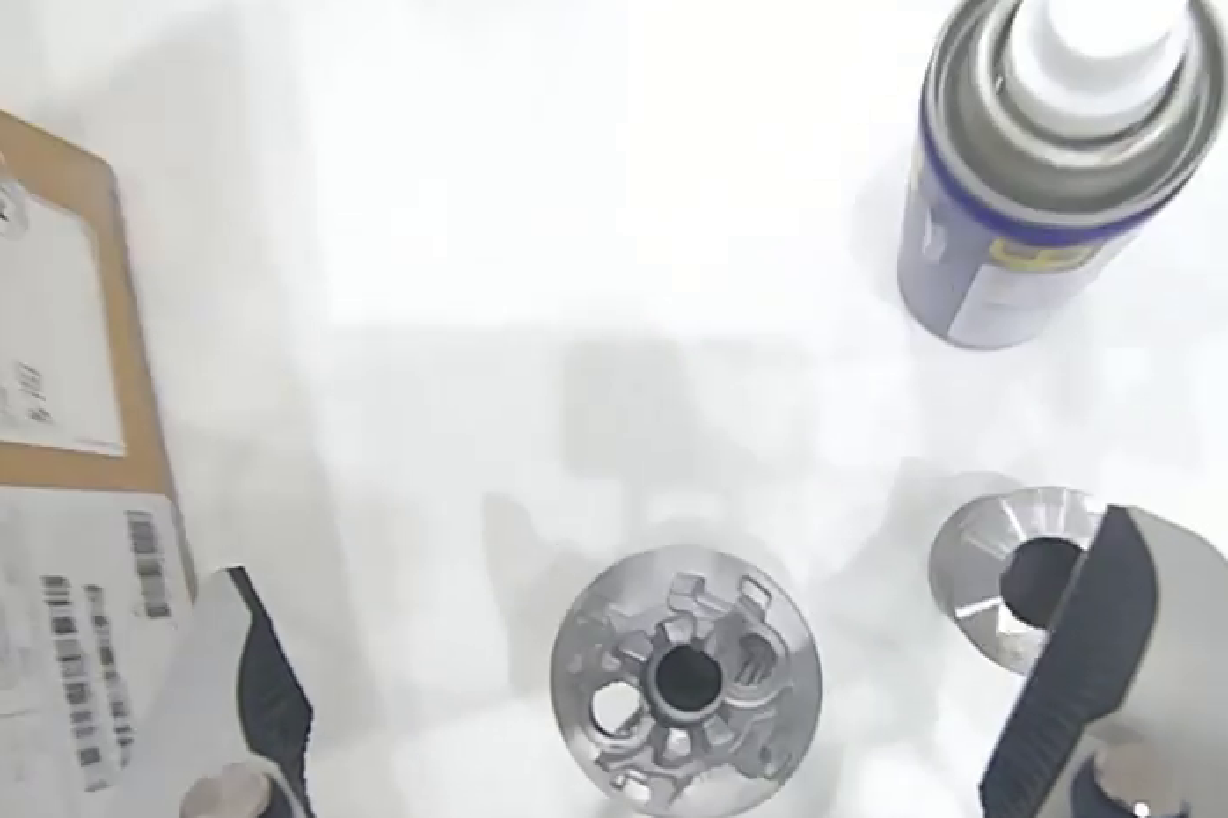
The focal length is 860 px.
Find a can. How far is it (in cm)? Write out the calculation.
Pixel: (1052, 143)
Endpoints: (940, 39), (1134, 233)
Span in the image = sqrt((1134 - 940)^2 + (233 - 39)^2) = 274 px
True span: about 4.2 cm
Depth = focal length * true span / span in the image = 860 * 4.2 / 274 = 13.2 cm
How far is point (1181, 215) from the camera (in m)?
0.205
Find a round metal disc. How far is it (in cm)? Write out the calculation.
Pixel: (1005, 556)
Endpoints: (967, 638), (1037, 488)
Span in the image = sqrt((1037 - 967)^2 + (638 - 488)^2) = 166 px
True span: about 3.3 cm
Depth = focal length * true span / span in the image = 860 * 3.3 / 166 = 17.1 cm
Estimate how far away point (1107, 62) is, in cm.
10.7
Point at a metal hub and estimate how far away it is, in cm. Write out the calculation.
Pixel: (685, 665)
Endpoints: (551, 683), (820, 683)
Span in the image = 820 - 551 = 269 px
True span: about 5.7 cm
Depth = focal length * true span / span in the image = 860 * 5.7 / 269 = 18.2 cm
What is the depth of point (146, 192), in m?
0.262
